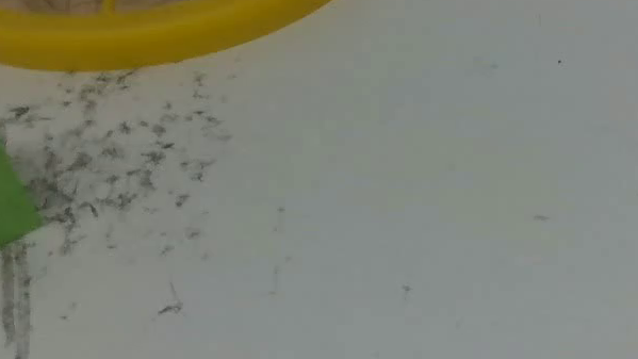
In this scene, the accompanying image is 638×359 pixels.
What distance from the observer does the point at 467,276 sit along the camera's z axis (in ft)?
0.88

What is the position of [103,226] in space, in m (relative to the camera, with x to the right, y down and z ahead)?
(-0.067, 0.015, 0.313)

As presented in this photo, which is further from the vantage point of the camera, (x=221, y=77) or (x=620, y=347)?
(x=221, y=77)

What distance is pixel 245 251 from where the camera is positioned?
0.29m

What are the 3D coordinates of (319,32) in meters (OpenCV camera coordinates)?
(0.000, -0.056, 0.379)

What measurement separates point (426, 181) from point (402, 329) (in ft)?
0.20

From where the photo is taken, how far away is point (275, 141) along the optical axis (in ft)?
1.09

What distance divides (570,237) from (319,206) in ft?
0.26

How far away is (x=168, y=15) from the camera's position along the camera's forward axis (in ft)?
1.22

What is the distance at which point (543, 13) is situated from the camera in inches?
14.30

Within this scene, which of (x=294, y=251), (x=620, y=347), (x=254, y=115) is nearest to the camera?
(x=620, y=347)

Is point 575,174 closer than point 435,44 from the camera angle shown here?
Yes

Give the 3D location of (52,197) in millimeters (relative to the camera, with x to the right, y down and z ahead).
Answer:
(-86, 6, 329)

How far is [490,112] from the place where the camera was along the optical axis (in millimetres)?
323

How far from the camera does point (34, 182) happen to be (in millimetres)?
336

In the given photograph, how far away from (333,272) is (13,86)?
16.8 cm

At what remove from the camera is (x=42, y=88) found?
14.91 inches

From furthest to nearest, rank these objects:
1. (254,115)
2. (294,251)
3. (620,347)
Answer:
(254,115) > (294,251) > (620,347)

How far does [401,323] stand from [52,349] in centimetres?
9.7

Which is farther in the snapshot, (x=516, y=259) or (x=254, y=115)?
(x=254, y=115)

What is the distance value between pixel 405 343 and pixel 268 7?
168mm

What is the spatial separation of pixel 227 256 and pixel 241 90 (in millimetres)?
85

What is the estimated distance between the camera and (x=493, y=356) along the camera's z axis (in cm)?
24.5
